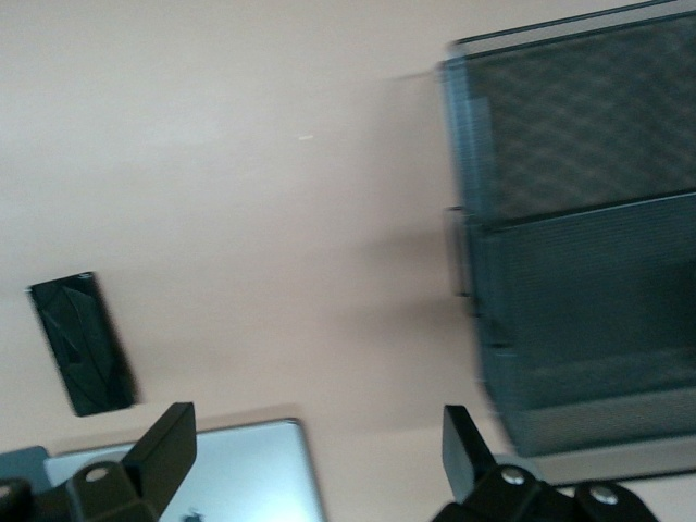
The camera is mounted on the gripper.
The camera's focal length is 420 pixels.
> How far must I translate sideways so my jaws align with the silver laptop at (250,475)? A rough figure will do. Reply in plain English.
It's 102 millimetres to the left.
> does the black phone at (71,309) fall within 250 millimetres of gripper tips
No.
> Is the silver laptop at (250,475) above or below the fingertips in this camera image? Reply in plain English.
The silver laptop at (250,475) appears below the fingertips in the camera image.
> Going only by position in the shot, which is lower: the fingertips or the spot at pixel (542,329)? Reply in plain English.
The fingertips are lower in the shot.
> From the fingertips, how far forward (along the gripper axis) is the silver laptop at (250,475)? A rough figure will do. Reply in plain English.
Estimated 296 millimetres.
